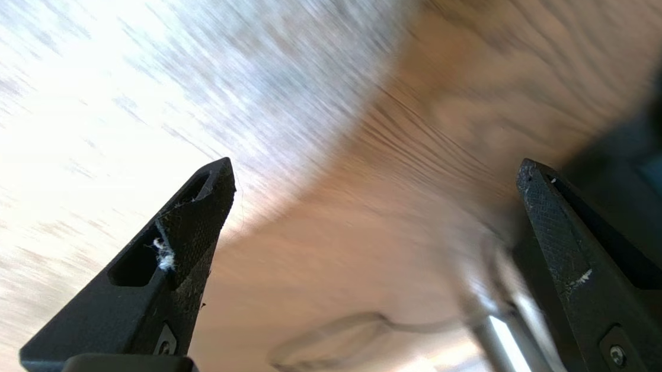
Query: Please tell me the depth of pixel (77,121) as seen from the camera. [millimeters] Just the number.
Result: 180
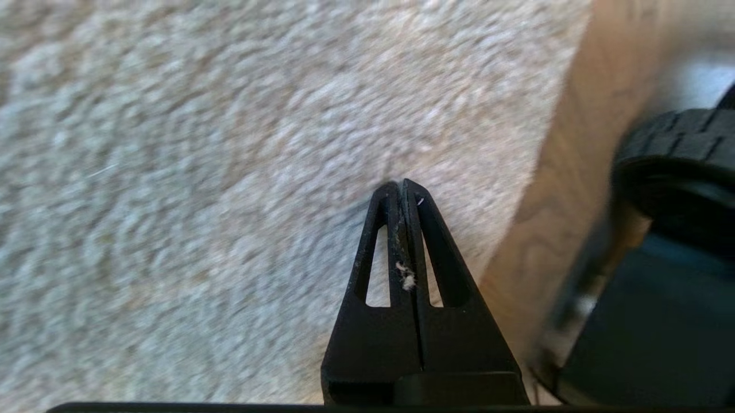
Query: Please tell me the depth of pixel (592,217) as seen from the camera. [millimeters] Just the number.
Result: 416
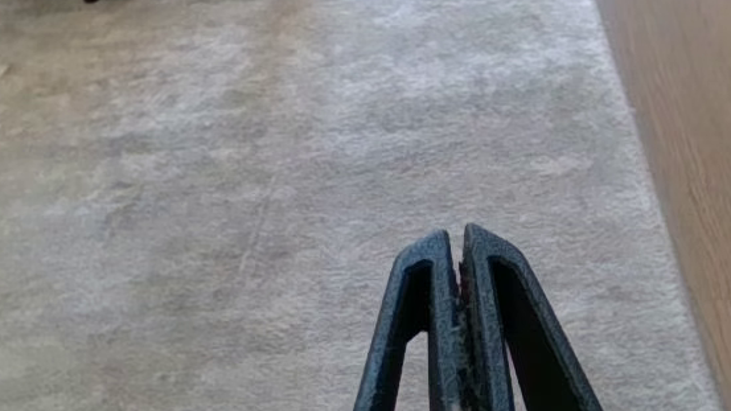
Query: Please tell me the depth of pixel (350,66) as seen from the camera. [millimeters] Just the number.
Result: 1172
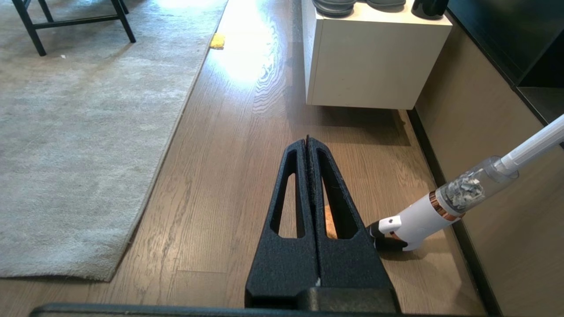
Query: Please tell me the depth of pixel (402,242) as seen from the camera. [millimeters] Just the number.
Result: 701
